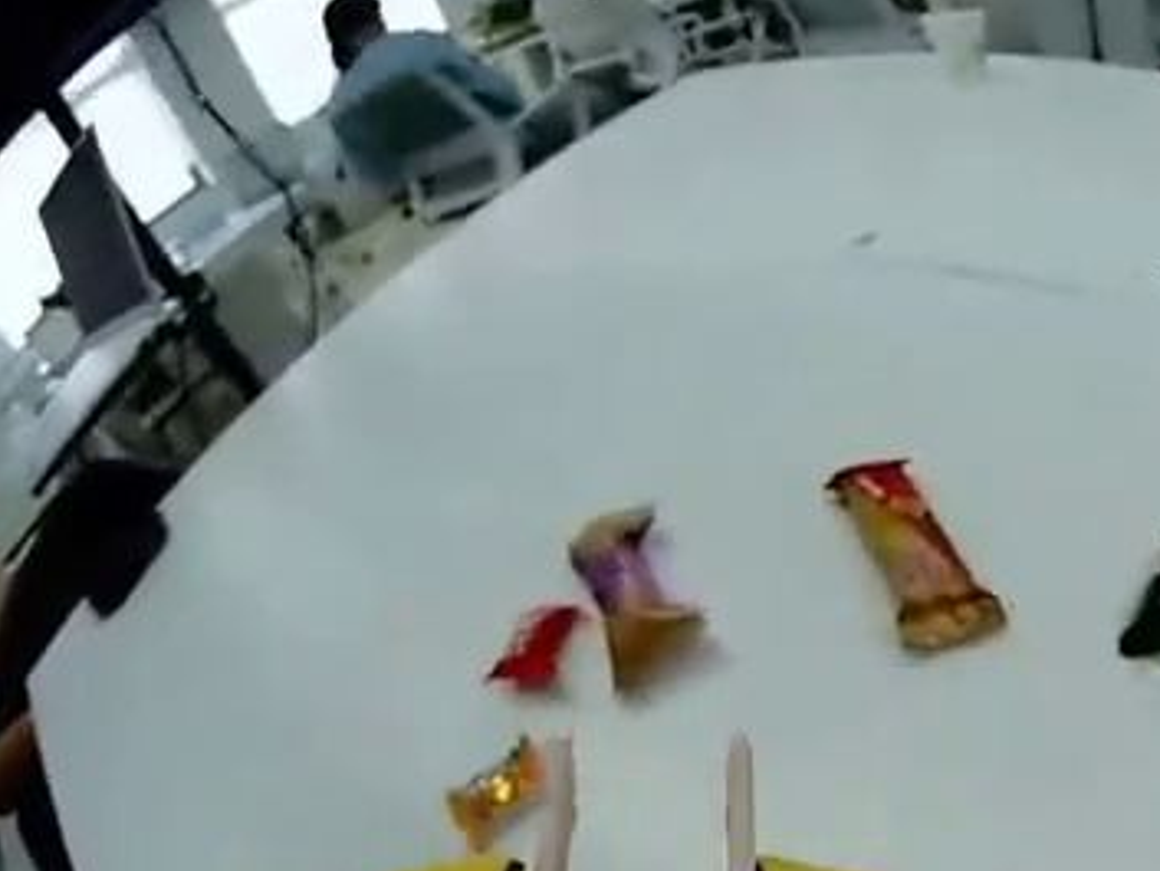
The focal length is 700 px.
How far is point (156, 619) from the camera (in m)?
0.41
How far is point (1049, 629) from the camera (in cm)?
20.4
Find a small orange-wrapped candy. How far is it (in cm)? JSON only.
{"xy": [941, 606], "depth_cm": 21.4}
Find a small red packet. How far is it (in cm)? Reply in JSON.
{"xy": [540, 639], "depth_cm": 26.2}
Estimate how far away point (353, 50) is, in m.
1.44
